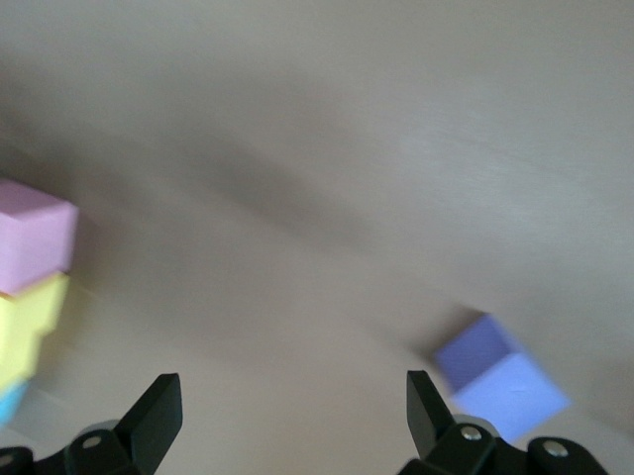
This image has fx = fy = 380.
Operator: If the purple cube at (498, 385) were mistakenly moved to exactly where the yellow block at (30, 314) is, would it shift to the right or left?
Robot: left
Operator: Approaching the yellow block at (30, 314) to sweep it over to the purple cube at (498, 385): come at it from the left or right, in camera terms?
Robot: left
